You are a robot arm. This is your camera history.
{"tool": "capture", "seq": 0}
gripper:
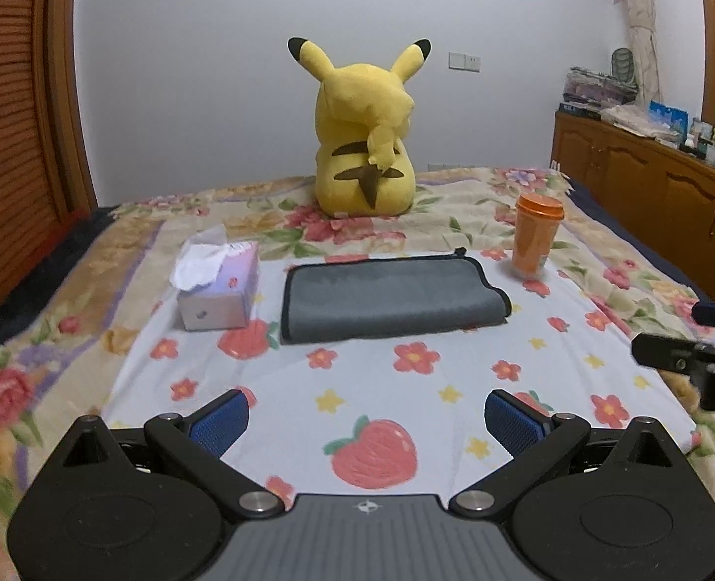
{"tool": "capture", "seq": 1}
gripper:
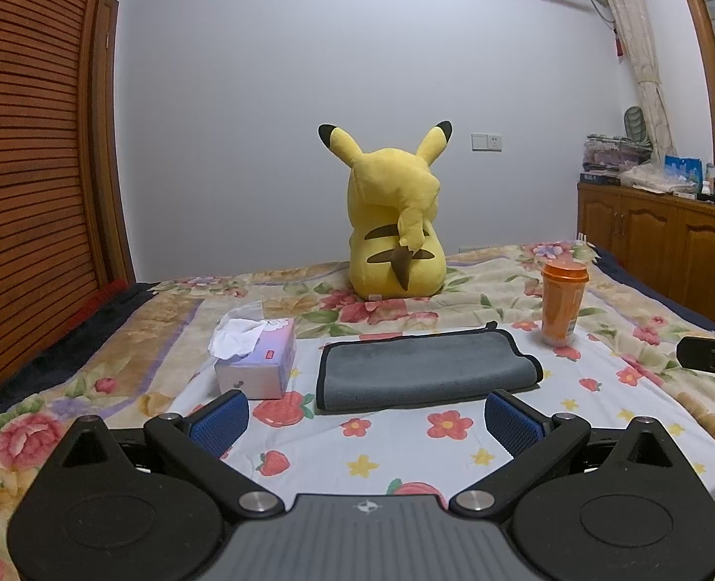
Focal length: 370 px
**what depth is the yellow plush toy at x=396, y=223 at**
Roughly 82.5 centimeters.

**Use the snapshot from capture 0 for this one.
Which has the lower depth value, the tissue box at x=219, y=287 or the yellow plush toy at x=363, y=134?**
I'd say the tissue box.

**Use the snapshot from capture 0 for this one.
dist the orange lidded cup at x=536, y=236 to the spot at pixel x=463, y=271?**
About 13.2 centimeters apart.

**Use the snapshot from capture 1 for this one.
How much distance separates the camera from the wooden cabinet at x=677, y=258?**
The camera is 108.7 centimeters from the wooden cabinet at x=677, y=258.

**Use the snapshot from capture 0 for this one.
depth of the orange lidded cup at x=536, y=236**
It's 52.1 centimeters away.

